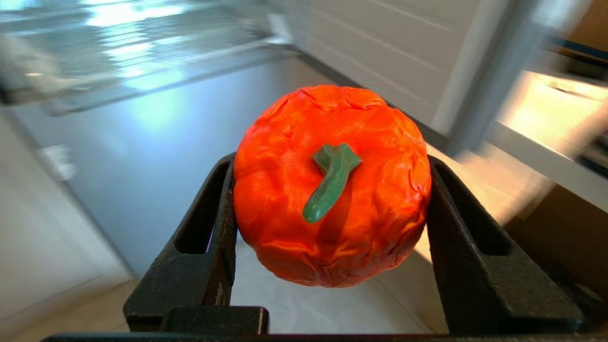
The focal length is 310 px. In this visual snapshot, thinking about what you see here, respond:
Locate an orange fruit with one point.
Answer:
(285, 213)

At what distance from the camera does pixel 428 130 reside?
470mm

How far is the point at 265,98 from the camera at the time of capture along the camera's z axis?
829 mm

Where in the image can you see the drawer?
(142, 71)
